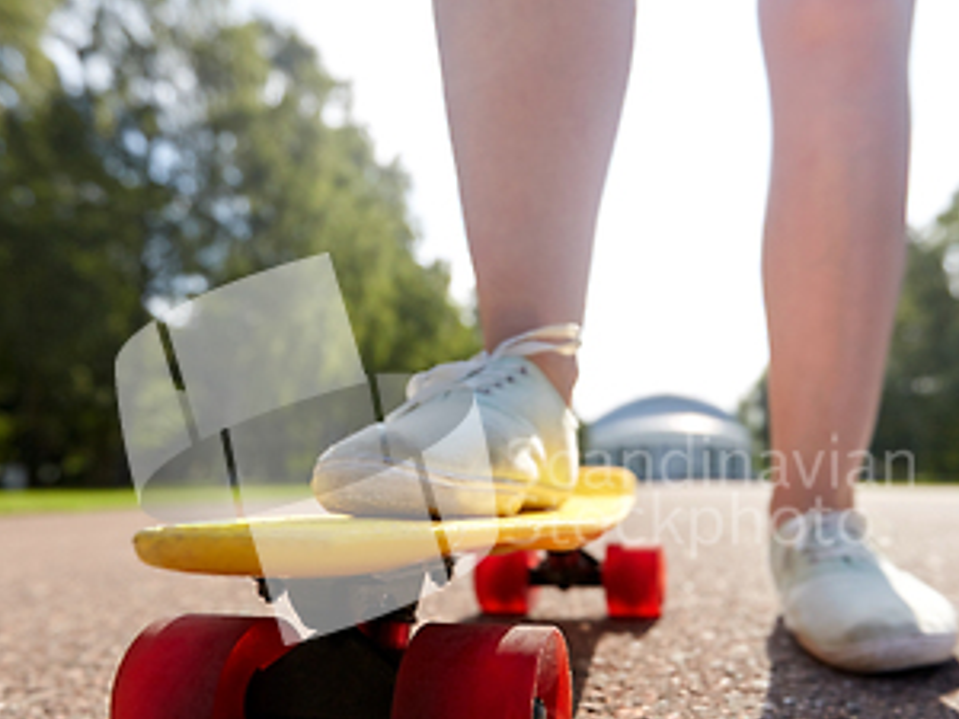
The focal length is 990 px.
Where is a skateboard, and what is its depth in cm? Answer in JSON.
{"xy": [382, 653], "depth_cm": 50.3}
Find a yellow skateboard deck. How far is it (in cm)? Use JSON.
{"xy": [385, 538], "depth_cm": 43.9}
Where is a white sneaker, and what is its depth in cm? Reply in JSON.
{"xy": [465, 442], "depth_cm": 54.7}
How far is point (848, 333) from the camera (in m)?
0.765
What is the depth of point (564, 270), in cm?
70.1
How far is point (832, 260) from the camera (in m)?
0.760
